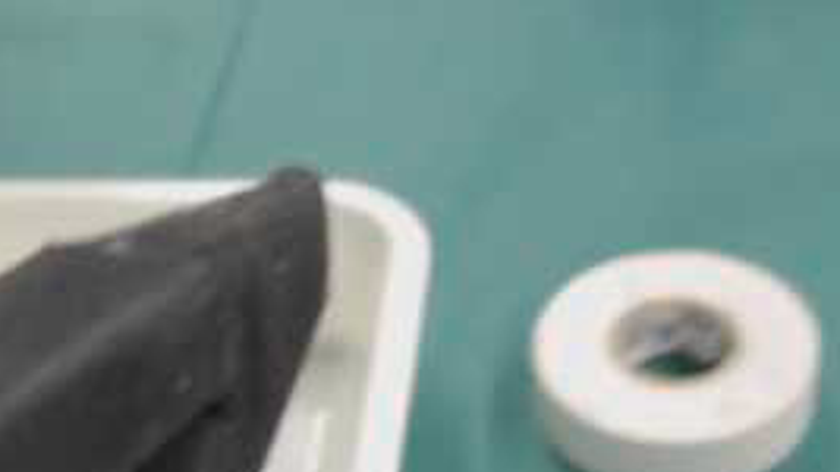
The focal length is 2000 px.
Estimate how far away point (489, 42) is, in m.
0.688
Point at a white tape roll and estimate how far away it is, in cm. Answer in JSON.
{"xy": [674, 360], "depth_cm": 55.8}
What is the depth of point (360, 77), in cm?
67.1
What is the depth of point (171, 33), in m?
0.695
